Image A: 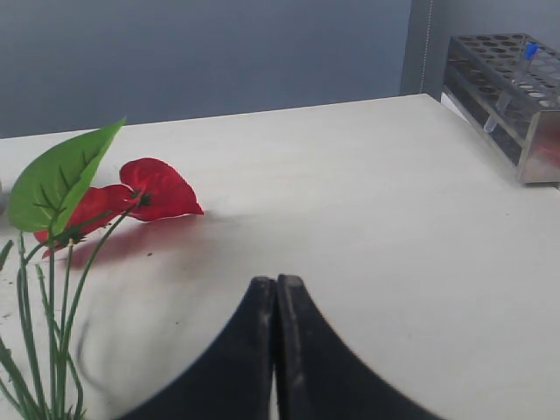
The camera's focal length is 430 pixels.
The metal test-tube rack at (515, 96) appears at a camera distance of 490 millimeters.
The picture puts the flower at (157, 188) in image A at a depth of 403 millimeters.
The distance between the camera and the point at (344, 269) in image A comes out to 388 millimeters.
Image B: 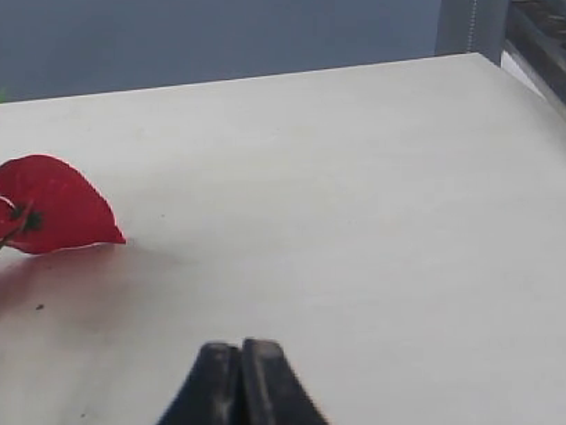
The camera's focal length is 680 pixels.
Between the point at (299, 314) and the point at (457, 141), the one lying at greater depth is the point at (457, 141).
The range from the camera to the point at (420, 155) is 562 millimeters.
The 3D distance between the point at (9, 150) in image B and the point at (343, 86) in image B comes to 326 millimeters.
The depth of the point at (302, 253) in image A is 410 millimeters.
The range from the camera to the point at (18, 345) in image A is 340 millimeters.
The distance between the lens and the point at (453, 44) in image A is 661 millimeters.
